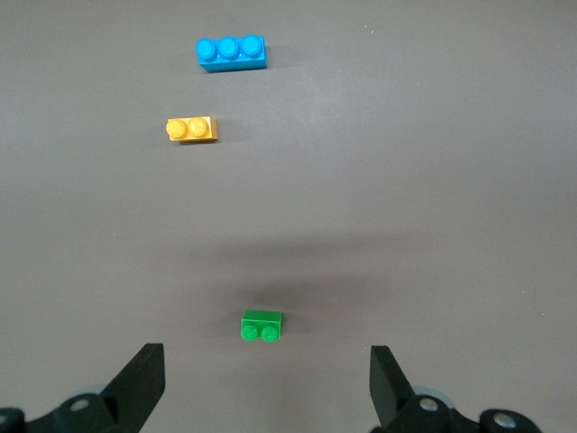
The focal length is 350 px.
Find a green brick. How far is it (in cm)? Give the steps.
Pixel: (261, 327)
Opposite edges: (240, 325), (281, 327)
Size in pixels = √((281 - 240)² + (327 - 325)²) = 41 px
Actual size ≈ 6.4 cm
Distance from the camera = focal length · actual size / size in pixels = 350 · 6.4 / 41 = 54.6 cm
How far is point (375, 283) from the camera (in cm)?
57.8
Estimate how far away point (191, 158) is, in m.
0.553
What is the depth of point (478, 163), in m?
0.542
